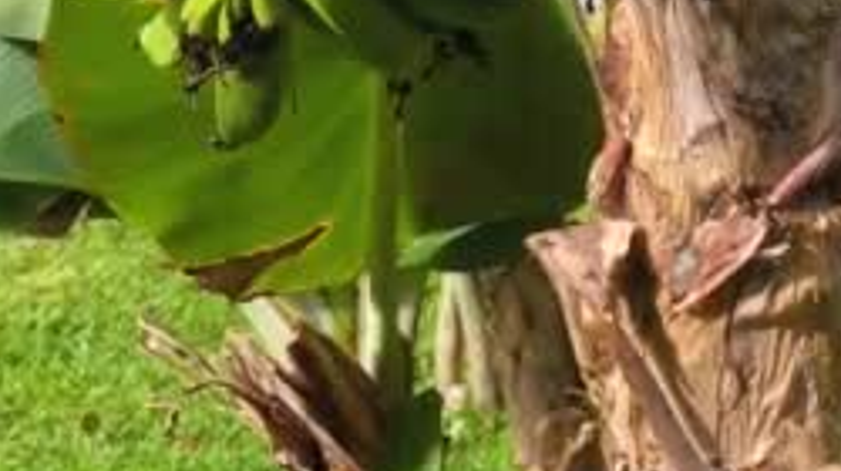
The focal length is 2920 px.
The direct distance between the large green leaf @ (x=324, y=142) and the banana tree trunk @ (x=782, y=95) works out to 0.32 metres.
